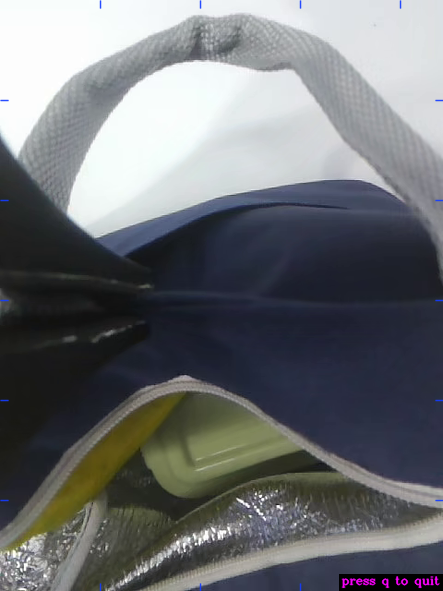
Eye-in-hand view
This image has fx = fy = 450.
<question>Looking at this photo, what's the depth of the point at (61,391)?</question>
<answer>7.8 cm</answer>
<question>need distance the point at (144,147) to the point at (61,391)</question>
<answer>23.9 cm</answer>
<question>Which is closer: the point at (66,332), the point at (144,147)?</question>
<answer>the point at (66,332)</answer>
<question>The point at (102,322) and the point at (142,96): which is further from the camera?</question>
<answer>the point at (142,96)</answer>
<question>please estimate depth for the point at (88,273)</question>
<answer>8.6 cm</answer>
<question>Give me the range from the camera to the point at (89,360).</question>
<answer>8.6 cm</answer>
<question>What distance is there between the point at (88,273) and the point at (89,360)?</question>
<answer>1.6 cm</answer>
